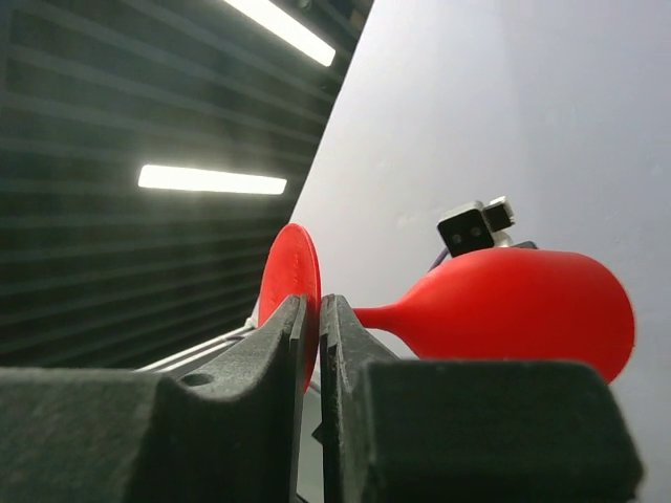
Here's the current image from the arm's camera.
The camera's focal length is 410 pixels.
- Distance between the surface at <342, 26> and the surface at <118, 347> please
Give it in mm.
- 2426 mm
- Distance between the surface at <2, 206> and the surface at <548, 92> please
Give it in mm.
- 1819 mm
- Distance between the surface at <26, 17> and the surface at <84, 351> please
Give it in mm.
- 1659 mm
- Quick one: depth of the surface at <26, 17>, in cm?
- 130.0 cm
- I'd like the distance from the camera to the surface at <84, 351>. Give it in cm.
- 226.0 cm
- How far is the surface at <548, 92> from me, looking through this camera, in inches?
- 24.7 in
